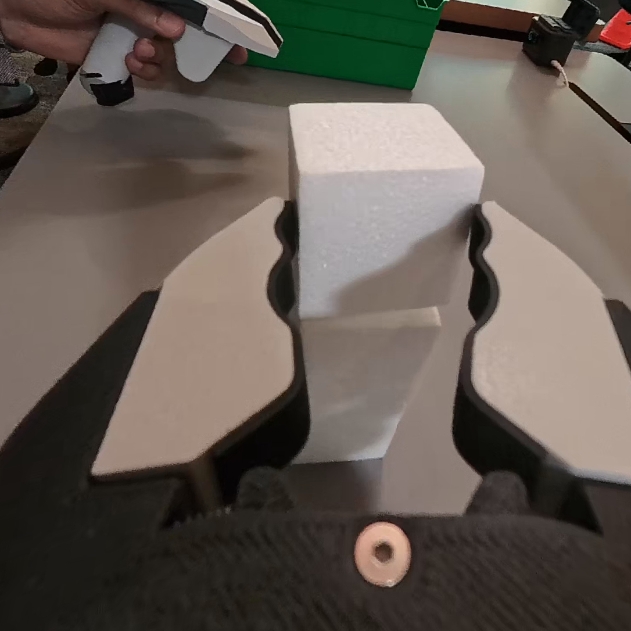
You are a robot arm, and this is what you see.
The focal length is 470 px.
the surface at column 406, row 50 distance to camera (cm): 45.0
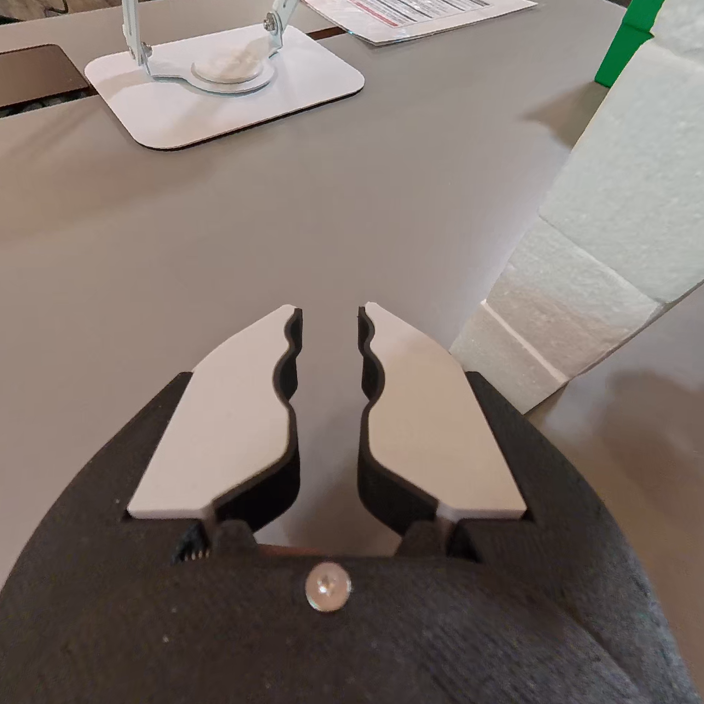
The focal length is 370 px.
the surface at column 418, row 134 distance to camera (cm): 32.0
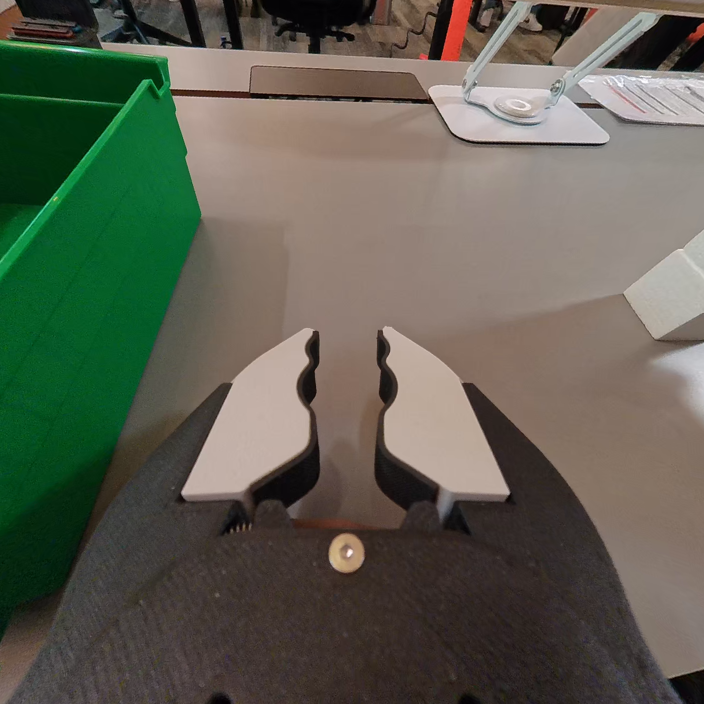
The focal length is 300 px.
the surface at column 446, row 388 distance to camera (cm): 9.1
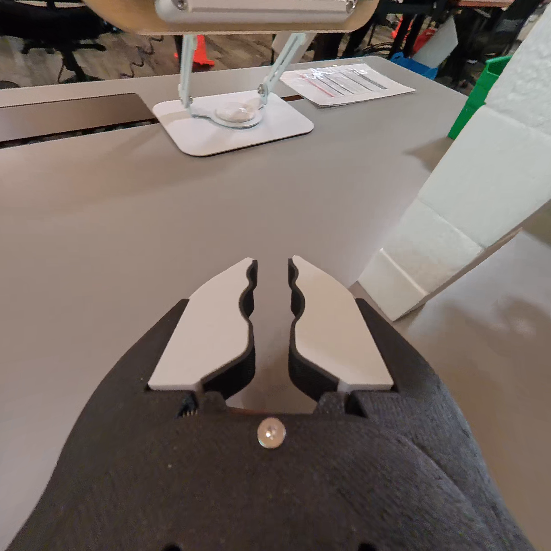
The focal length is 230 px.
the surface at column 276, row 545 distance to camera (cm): 3.7
